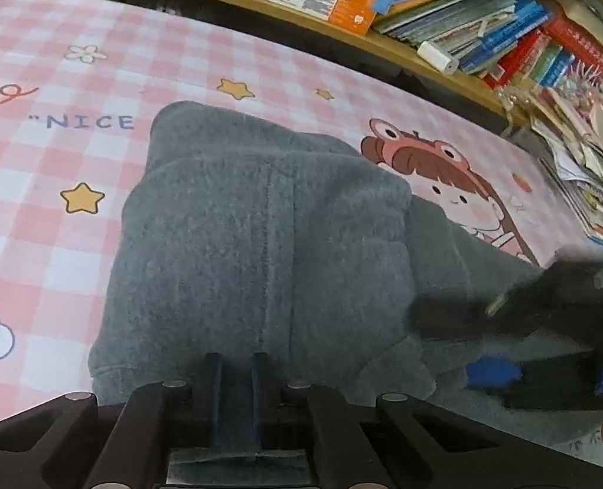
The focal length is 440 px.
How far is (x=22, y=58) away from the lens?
11.62 inches

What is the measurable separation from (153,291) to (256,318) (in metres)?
0.038

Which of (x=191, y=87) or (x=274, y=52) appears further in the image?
(x=274, y=52)

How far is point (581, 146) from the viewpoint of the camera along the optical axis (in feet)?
1.781

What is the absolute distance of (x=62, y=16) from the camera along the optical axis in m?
0.367

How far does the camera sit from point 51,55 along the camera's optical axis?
312 millimetres

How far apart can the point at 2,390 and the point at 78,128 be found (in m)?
0.188

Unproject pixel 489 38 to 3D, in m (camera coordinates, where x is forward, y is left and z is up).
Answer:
(0.618, -0.315, 0.333)

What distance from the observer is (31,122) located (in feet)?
0.827

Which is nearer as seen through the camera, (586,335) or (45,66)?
(586,335)

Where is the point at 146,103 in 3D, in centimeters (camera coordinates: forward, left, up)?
(31.5, 11.7, 11.0)

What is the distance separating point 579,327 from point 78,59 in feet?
1.301

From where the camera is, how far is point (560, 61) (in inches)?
27.69

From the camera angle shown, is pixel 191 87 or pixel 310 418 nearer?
pixel 310 418

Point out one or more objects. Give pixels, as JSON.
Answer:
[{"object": "grey fleece garment", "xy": [258, 229]}]

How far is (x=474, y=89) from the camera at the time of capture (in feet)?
2.035

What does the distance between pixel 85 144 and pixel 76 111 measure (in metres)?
0.041

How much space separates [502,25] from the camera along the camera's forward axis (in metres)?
0.596
